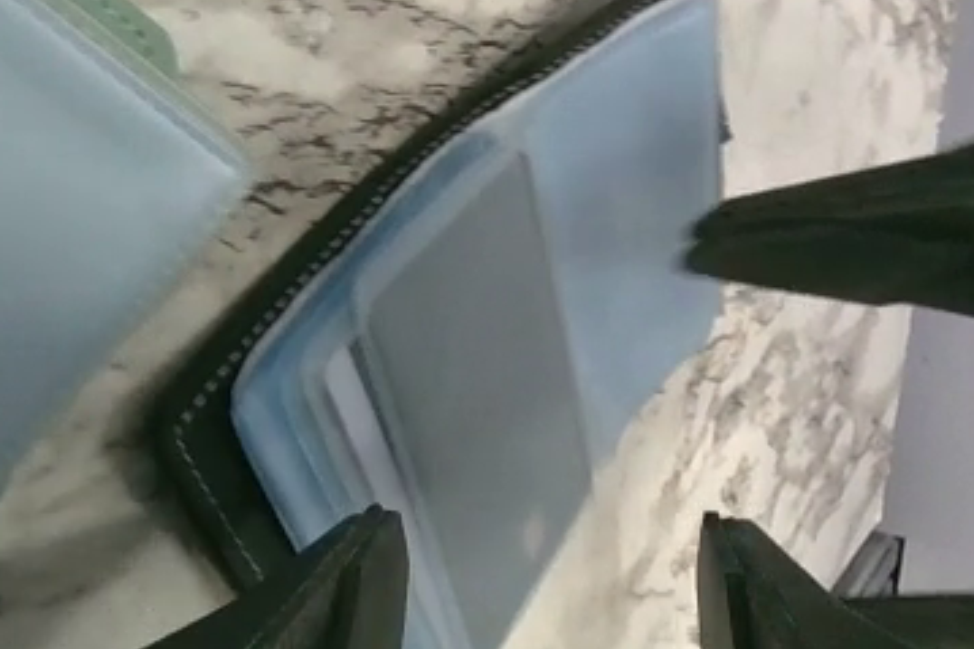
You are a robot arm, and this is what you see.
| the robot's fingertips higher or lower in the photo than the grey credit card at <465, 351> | lower |
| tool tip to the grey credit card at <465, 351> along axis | 4.4 centimeters |
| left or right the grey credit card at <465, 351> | left |
